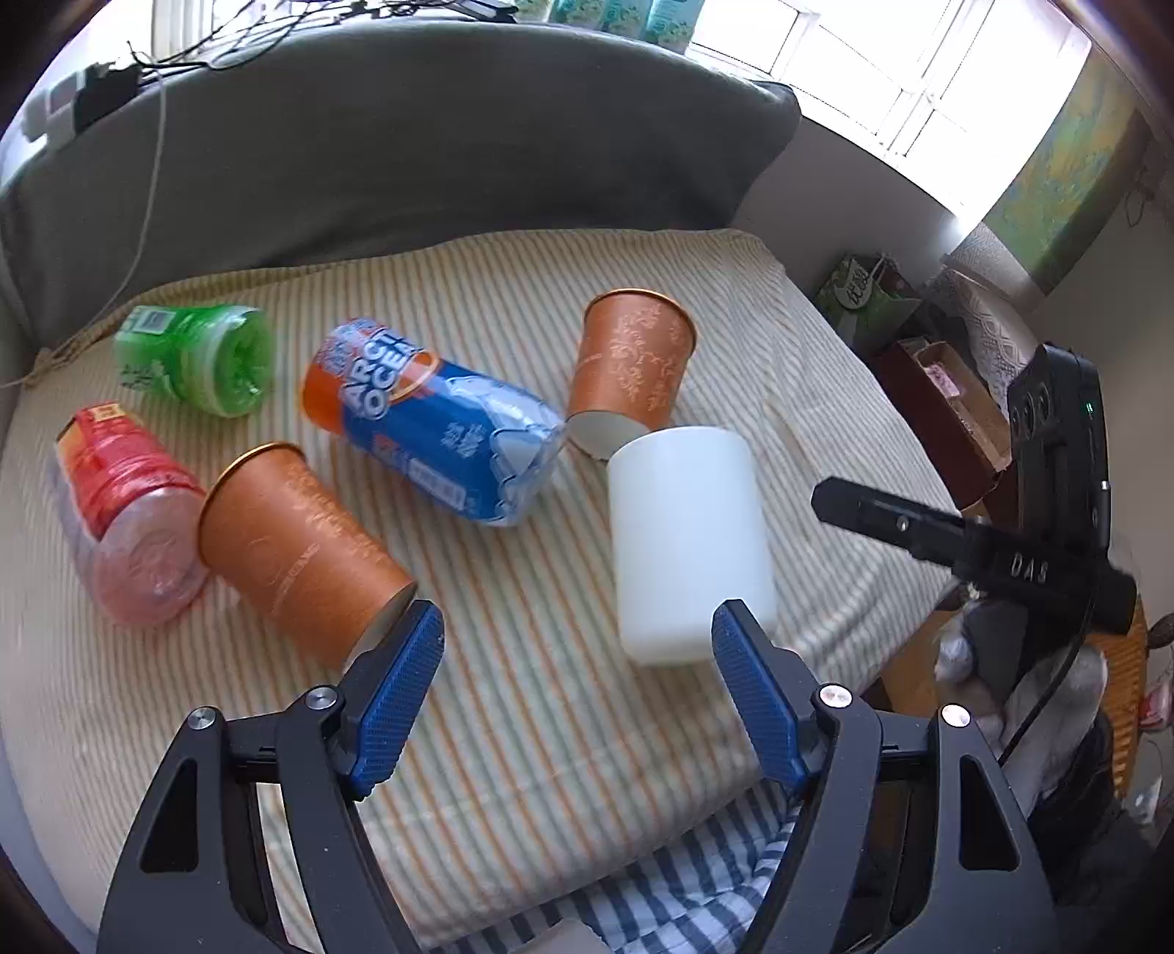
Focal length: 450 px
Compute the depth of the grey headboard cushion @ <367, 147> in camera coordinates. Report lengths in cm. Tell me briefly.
Measured from the camera, the grey headboard cushion @ <367, 147> is 25.2 cm away.
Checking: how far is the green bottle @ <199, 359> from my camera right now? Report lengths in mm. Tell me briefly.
Along the camera's viewing axis, the green bottle @ <199, 359> is 168 mm out.
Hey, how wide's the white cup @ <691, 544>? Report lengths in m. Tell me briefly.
To grasp the white cup @ <691, 544>, the gripper must open about 0.065 m.
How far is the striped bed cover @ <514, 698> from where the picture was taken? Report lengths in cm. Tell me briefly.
Relative to the camera, the striped bed cover @ <514, 698> sits at a depth of 18.7 cm.
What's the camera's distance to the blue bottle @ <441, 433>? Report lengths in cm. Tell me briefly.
The blue bottle @ <441, 433> has a depth from the camera of 18.0 cm.
